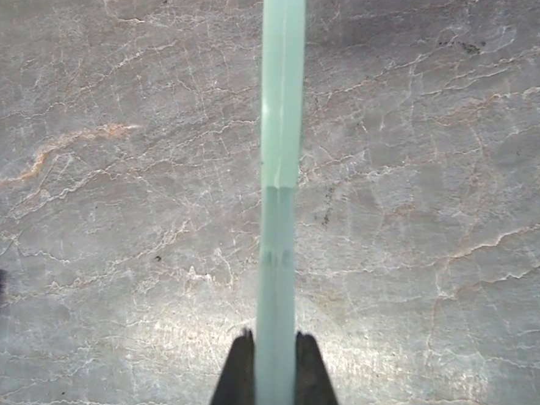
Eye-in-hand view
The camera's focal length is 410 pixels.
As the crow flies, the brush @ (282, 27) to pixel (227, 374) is 2.7 in.
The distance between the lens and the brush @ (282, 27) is 3.6 in.
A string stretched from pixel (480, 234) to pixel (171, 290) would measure 8.7 in.
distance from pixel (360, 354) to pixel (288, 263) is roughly 8.7 in
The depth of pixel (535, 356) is 10.6 in.
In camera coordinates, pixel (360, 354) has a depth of 11.7 in.
